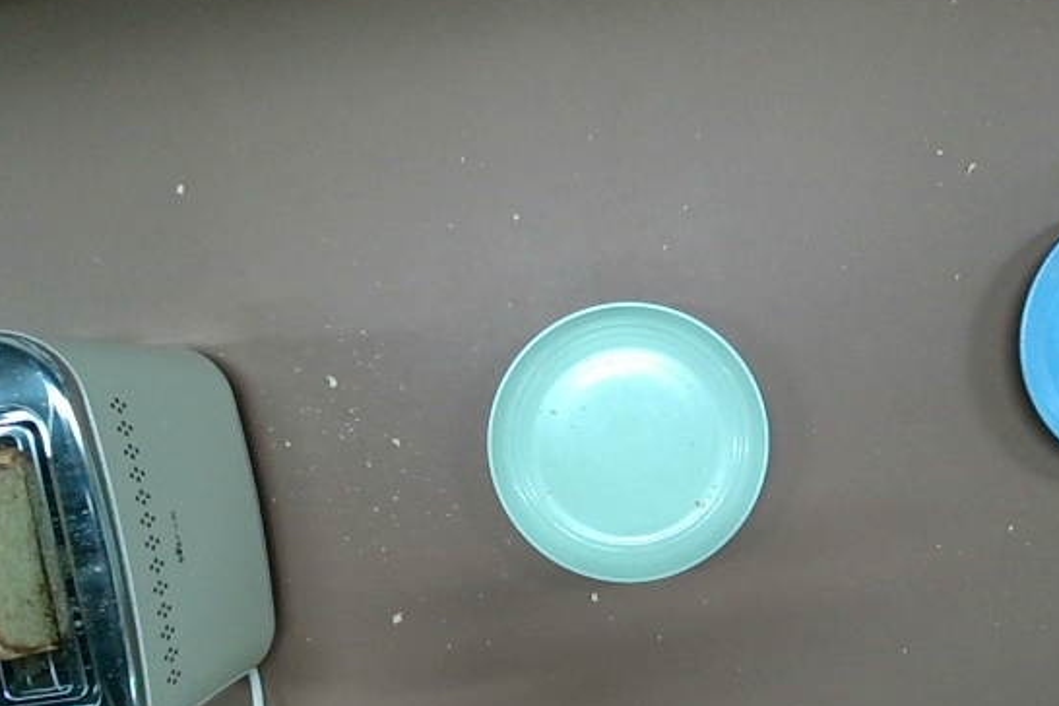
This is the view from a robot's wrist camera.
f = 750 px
Q1. Looking at the picture, what's the actual width of the green plate, in meters? No need to be exact. Reply in plain English.
A1. The width across the green plate works out to 0.20m.

Q2. Determine the distance from the green plate @ (627, 437) to the toaster @ (130, 437). Measure in meters. No need to be exact. Reply in plain English.
A2. distance from the green plate @ (627, 437) to the toaster @ (130, 437) is roughly 0.31m

Q3. the depth at the toaster, in meters? No need to be exact. Reply in plain English.
A3. The distance between the lens and the toaster is 0.42m.

